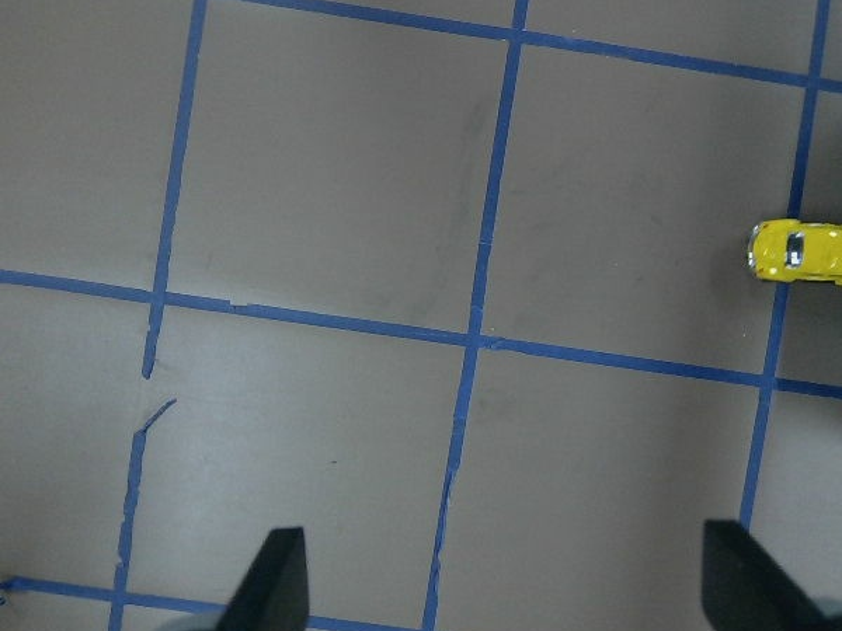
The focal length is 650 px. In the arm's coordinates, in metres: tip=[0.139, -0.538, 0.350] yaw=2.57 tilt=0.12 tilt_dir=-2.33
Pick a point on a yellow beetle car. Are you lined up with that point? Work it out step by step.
Yellow beetle car: pixel (790, 250)
Spot straight below the gripper: (460, 387)
Gap right in the picture ≈ 0.249 m
Gap up in the picture ≈ 0.102 m
Picture right, in the arm's axes = (cos(yaw), sin(yaw)) = (cos(2.57), sin(2.57)) = (-0.841, 0.541)
Picture up, in the arm's axes = (-sin(yaw), cos(yaw)) = (-0.541, -0.841)
Move = gap right × picture right + gap up × picture up = 0.249 × (-0.841, 0.541) + 0.102 × (-0.541, -0.841) = (-0.265, 0.049) m
Target = tip + move = (0.139, -0.538) + (-0.265, 0.049) = (-0.126, -0.489) m
Length of the move = √((-0.265)² + 0.049²) = 0.269 m
Lined up (within 0.02 m)? 0.269 ≥ 0.02, so no
